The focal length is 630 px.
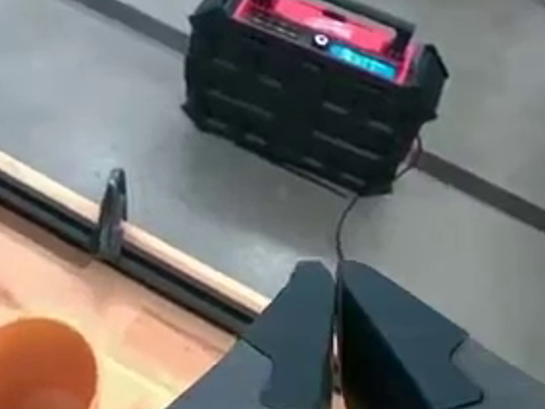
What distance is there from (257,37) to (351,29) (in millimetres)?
198

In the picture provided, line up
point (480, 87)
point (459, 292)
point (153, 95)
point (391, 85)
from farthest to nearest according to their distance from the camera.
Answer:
point (480, 87) → point (153, 95) → point (459, 292) → point (391, 85)

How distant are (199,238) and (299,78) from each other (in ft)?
1.364

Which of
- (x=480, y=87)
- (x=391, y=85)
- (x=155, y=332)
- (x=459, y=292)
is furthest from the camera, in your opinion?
(x=480, y=87)

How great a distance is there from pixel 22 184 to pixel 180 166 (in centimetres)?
98.5

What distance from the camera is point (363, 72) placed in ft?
4.038

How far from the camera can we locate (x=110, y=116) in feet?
5.063

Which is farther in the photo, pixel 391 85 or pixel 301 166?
pixel 301 166

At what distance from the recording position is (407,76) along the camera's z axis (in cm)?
123.9

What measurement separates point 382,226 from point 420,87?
397 mm

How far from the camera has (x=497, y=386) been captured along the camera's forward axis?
0.209 feet

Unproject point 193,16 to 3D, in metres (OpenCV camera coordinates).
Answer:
(-0.161, -0.385, 1.279)

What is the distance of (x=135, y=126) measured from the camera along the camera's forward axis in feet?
5.056

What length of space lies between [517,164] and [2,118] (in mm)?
1319

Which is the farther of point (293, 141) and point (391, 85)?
point (293, 141)

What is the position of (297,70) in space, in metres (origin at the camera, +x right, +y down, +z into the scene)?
(0.053, -0.278, 1.291)

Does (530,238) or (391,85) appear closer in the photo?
(391,85)

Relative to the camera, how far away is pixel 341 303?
9.0 cm

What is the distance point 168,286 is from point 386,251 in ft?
3.411

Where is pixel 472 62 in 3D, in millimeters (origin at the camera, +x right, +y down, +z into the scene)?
(612, -432, 1880)

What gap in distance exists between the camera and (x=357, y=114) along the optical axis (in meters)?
1.322

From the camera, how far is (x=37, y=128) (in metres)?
1.492

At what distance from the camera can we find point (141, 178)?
4.801 ft
